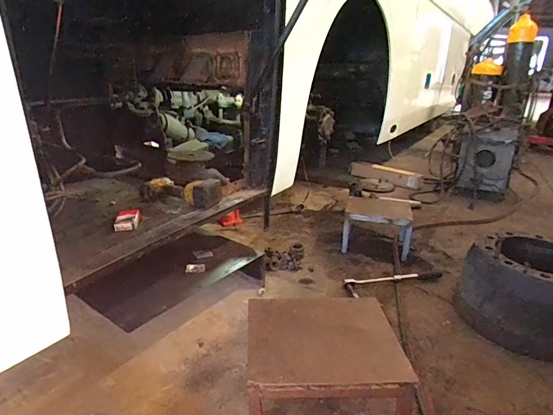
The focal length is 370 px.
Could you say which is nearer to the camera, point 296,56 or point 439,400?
point 439,400

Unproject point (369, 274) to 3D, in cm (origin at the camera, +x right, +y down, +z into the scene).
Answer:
(40.7, 29.4, 164.5)

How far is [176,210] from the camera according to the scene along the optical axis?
1.229 meters

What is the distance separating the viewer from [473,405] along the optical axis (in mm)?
1044

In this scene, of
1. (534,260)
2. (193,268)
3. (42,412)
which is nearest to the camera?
(42,412)

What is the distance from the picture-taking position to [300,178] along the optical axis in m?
2.332

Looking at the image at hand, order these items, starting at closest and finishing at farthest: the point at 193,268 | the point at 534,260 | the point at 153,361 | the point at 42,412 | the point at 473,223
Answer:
the point at 42,412
the point at 153,361
the point at 193,268
the point at 534,260
the point at 473,223

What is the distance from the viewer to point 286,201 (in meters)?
2.476

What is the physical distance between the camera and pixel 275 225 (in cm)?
208.4

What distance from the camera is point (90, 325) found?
1237mm

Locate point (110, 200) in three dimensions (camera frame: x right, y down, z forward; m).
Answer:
(-0.581, -0.024, 1.311)

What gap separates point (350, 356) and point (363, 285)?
69.5 centimetres

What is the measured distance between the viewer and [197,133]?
7.616ft

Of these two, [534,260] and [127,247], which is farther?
[534,260]

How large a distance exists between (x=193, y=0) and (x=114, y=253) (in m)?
1.022

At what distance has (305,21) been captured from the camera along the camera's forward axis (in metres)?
1.441

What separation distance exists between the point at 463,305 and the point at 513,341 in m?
0.188

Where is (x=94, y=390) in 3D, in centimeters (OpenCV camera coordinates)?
(-49.6, 49.9, 102.3)

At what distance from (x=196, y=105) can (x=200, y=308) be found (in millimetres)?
1580

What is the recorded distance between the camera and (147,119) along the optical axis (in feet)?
6.931

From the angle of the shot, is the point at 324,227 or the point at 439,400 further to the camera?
the point at 324,227

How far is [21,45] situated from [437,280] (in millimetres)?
2036

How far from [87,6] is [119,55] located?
21.7 centimetres
